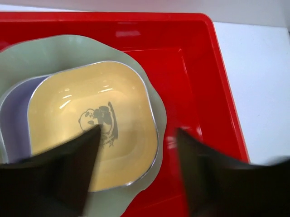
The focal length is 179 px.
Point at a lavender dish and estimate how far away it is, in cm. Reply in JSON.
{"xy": [13, 122], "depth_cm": 20.3}
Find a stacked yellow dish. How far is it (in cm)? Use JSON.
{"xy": [122, 97], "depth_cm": 21.9}
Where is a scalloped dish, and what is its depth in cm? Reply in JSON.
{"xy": [68, 50], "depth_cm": 21.9}
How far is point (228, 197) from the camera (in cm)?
5.8
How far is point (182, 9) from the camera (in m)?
0.327
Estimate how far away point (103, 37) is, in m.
0.254
